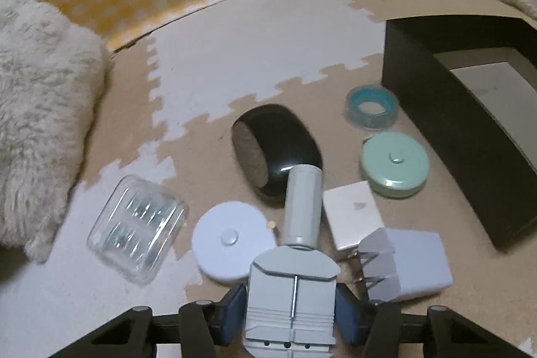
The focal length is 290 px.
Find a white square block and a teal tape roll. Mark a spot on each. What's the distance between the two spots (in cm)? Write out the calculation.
White square block: pixel (351, 219), depth ≈ 16.3 cm
Teal tape roll: pixel (372, 107), depth ≈ 21.9 cm
Gap across the image ≈ 10.0 cm
Depth gap = 21.9 − 16.3 = 5.6 cm
Total distance = √(gap across the image² + depth gap²) = √(10.0² + 5.6²) = 11.5 cm
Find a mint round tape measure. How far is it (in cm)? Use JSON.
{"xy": [395, 165], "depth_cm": 18.3}
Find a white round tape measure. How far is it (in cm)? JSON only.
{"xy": [233, 242], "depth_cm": 17.2}
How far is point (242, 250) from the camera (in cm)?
17.0
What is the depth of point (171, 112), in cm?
25.6
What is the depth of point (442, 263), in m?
0.138
